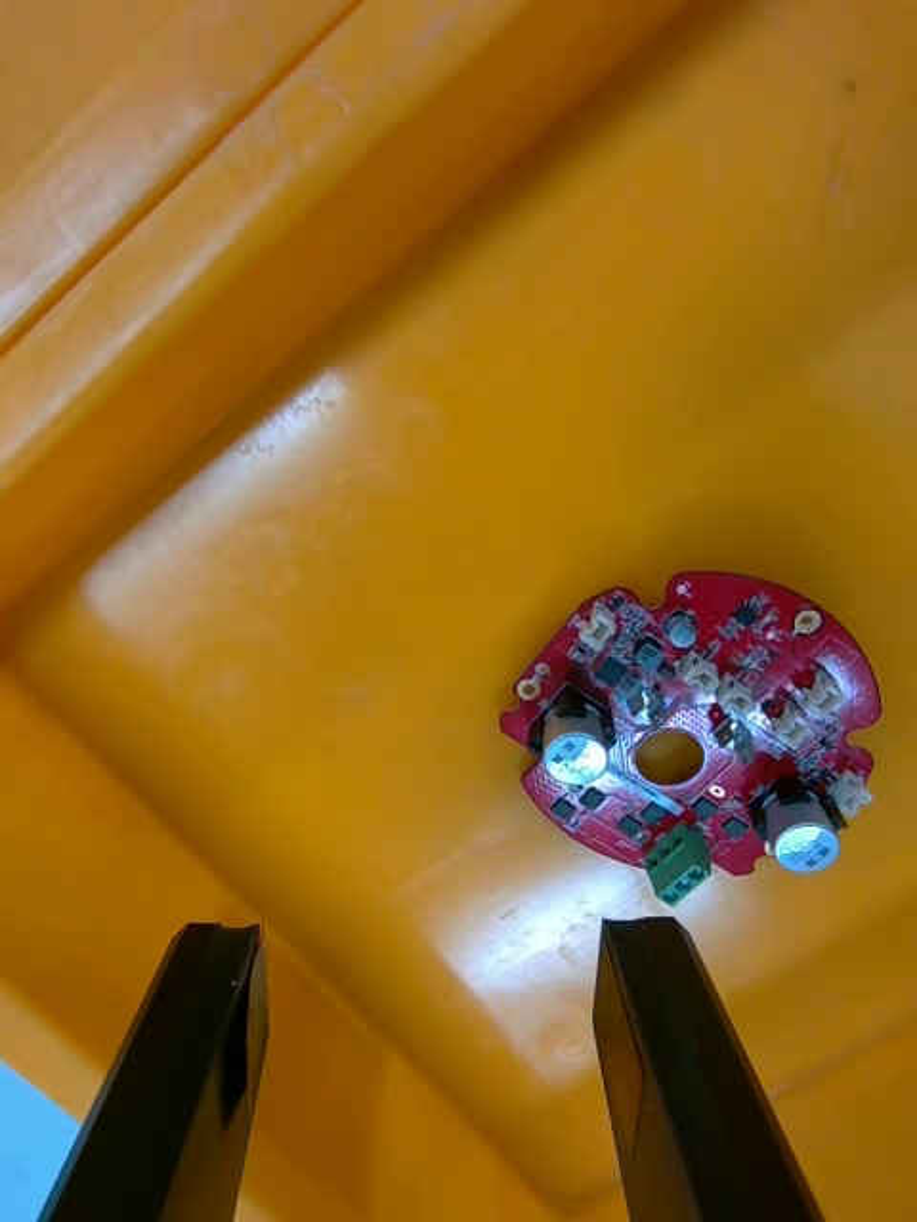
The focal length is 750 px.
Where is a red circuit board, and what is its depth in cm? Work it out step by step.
Position in the image: (778, 646)
Endpoints: (556, 824), (827, 611)
Size in pixels = sqrt((827 - 556)**2 + (824 - 611)**2) = 345 px
Real size ~ 9.0 cm
Depth = focal length * real size / size in pixels = 750 * 9.0 / 345 = 19.6 cm
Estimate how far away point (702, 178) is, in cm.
16.7
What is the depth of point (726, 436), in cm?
18.3
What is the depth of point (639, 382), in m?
0.180
